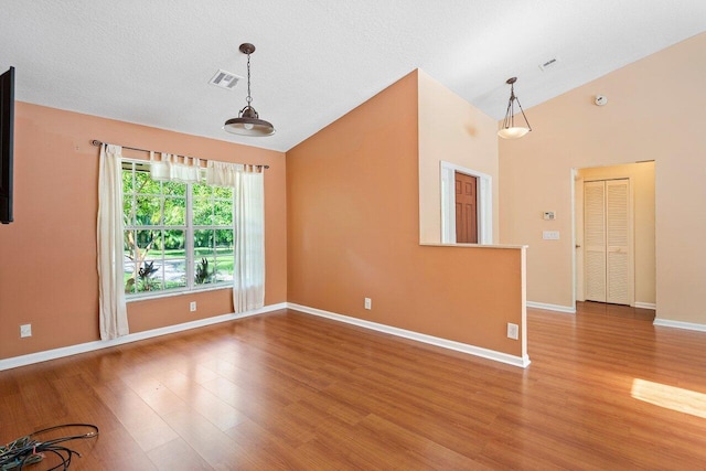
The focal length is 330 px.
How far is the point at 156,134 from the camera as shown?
401 cm

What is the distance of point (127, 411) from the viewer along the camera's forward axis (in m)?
2.33

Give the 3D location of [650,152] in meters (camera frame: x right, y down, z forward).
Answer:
(3.83, -1.07, 4.31)

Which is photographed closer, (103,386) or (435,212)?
(103,386)

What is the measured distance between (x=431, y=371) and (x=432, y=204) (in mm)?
1877

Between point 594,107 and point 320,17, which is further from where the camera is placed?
point 594,107

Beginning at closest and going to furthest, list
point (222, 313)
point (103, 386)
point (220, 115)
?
point (103, 386), point (220, 115), point (222, 313)

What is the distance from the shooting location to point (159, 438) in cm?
203

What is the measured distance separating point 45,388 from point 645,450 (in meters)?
4.18

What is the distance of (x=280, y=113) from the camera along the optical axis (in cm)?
414

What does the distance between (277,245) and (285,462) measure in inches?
147

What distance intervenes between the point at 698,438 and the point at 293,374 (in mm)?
2718

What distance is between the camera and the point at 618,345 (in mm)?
3523

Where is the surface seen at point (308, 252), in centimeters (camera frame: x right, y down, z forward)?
(-67, 25, 506)

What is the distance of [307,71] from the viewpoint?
3430 millimetres

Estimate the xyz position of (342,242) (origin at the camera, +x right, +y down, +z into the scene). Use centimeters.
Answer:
(-14, 9, 458)

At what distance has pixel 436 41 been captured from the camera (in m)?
3.27

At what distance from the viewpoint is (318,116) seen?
4.41 meters

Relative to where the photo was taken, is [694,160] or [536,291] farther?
[536,291]

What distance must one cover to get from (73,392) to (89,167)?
7.30 feet

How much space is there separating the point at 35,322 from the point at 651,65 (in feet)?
24.7

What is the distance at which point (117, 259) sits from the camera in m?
3.66

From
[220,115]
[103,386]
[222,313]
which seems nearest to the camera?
[103,386]
